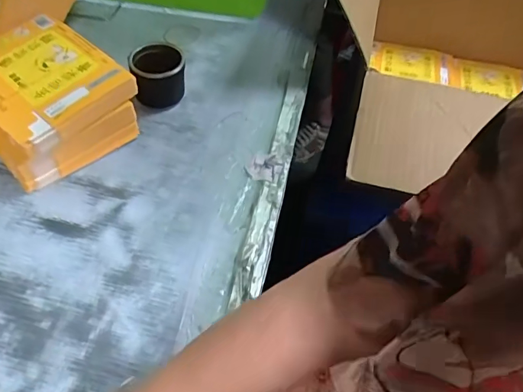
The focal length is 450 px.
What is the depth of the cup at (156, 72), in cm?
55.7
